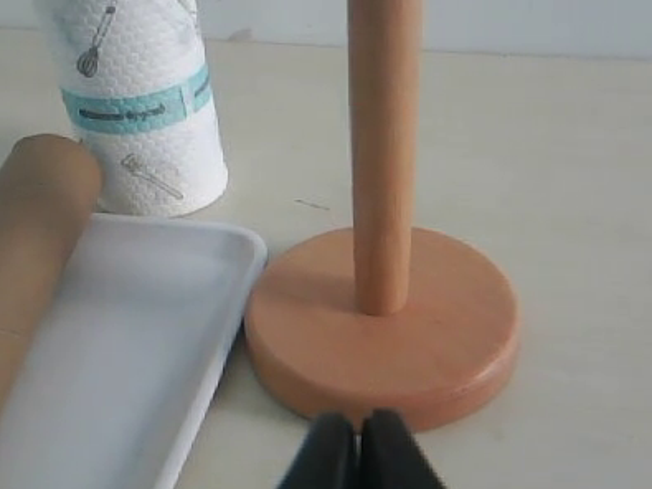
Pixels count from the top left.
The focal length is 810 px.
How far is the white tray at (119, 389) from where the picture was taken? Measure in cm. 36.5 centimetres
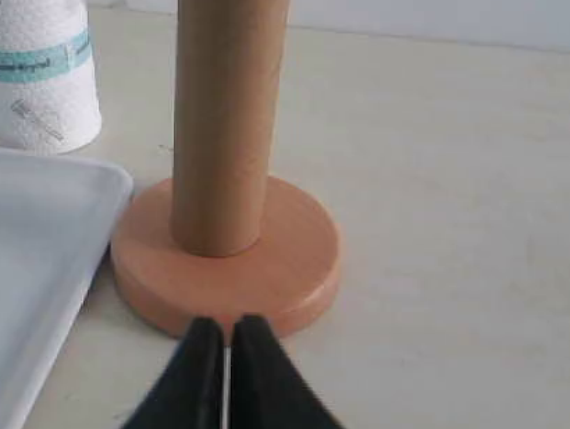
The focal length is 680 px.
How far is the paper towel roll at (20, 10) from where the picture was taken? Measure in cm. 39.2 centimetres
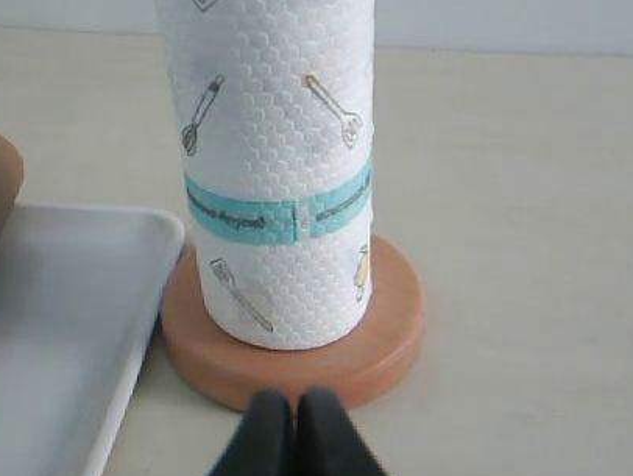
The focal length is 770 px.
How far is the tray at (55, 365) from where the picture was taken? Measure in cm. 35.9 centimetres
